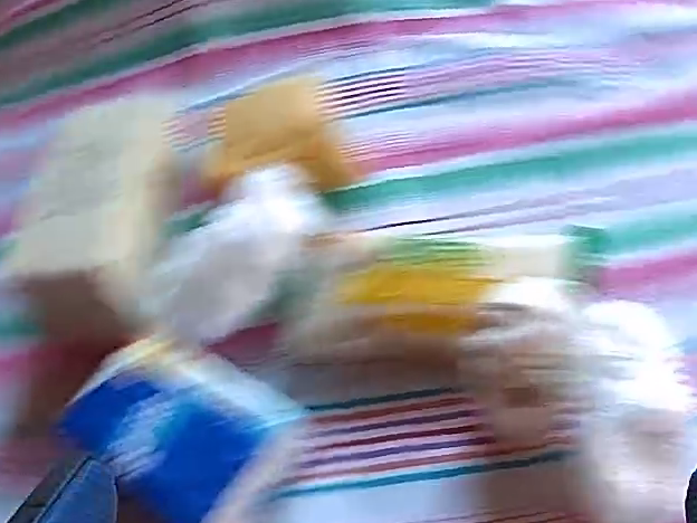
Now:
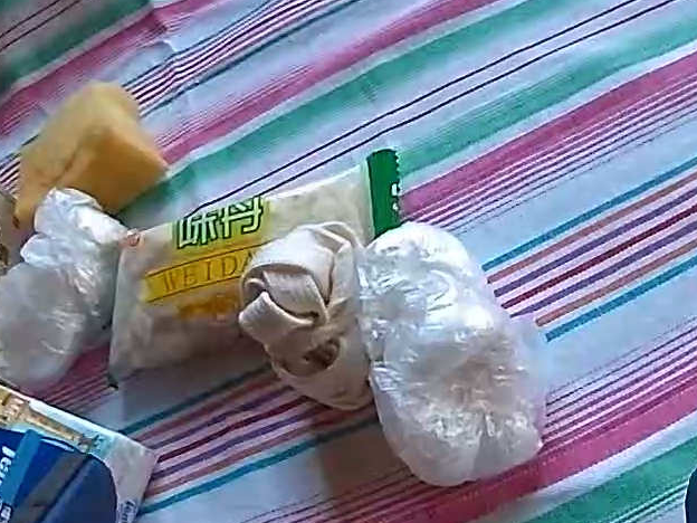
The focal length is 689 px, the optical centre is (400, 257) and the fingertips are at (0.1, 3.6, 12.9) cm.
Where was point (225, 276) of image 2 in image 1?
[428, 298]
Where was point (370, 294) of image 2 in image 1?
[587, 352]
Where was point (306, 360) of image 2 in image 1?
[503, 394]
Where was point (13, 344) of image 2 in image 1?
[179, 300]
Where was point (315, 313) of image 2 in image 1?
[534, 357]
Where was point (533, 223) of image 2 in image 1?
out of view
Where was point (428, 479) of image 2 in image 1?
[586, 522]
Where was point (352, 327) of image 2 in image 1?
[560, 376]
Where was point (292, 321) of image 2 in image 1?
[511, 358]
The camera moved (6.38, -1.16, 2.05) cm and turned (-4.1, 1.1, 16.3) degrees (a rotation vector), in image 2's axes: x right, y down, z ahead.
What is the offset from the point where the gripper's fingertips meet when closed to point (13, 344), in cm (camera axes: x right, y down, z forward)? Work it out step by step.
Match in image 1: (179, 300)
Lens distortion: too large to triangulate
Depth by eye ~ 22.3 cm
Right of the camera ~ -14.2 cm
Down from the camera ~ 3.2 cm
Offset = (right, down, depth) - fingertips = (-14.2, 3.2, 22.3) - (0.1, 3.6, 12.9) = (-14.3, -0.4, 9.4) cm
If I closed now, would that point be between the fingertips? no
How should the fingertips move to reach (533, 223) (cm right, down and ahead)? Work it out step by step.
Match in image 1: out of view, so can't triangulate
Depth by eye ~ 21.9 cm
Right of the camera = (x - centre x) * depth / focal length = (533 - 400) * 21.9 / 689 = 4.2 cm
Down from the camera = (y - centre y) * depth / focal length = (223 - 257) * 21.9 / 689 = -1.1 cm
Offset = (right, down, depth) - fingertips = (4.2, -1.1, 21.9) - (0.1, 3.6, 12.9) = (4.1, -4.7, 9.0) cm
If I closed now, would that point be between the fingertips? no
